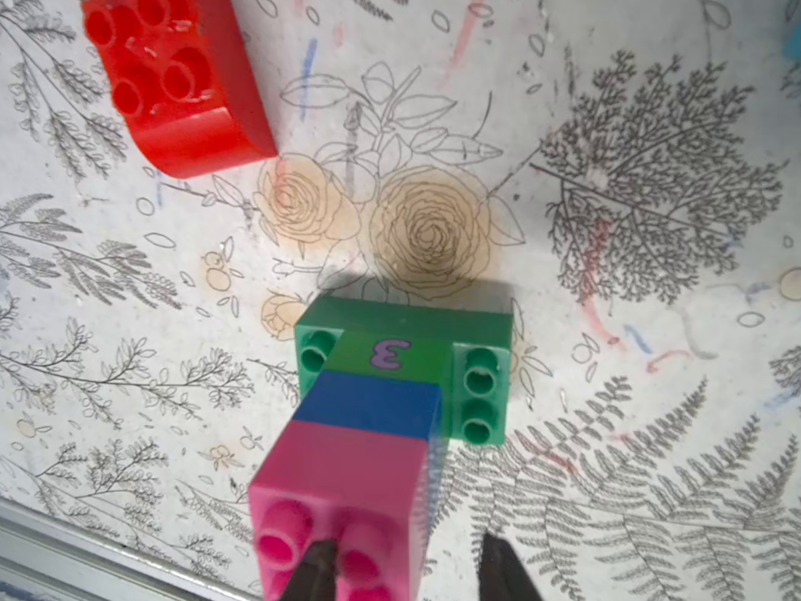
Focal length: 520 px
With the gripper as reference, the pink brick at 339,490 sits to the left.
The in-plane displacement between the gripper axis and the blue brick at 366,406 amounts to 1.0 cm to the left and 1.1 cm up.
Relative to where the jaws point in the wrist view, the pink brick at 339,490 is 1.2 cm up.
